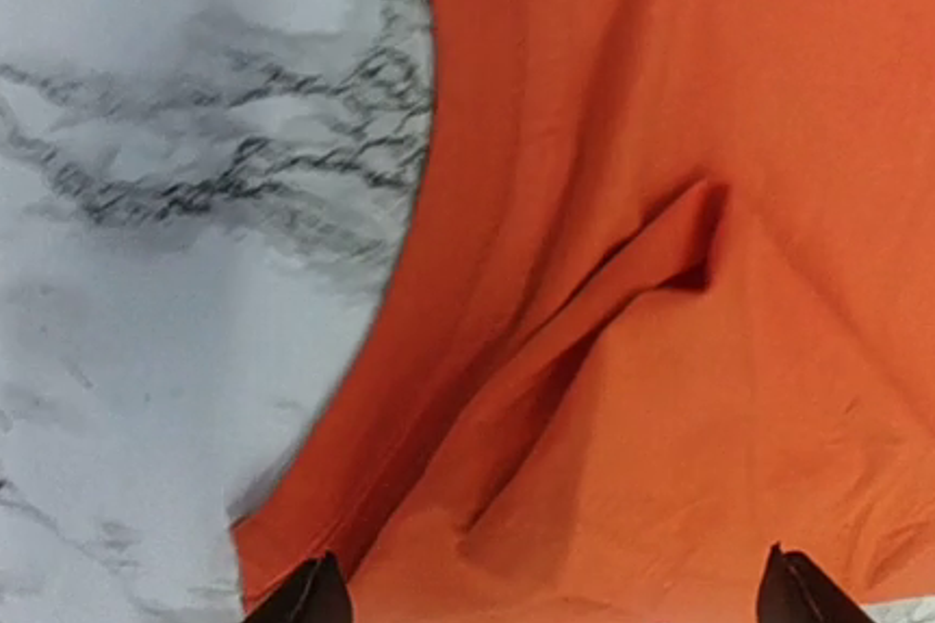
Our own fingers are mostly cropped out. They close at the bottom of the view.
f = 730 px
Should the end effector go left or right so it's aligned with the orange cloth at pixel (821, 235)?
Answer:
For the orange cloth, it's right.
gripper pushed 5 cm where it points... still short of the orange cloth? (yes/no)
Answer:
Yes
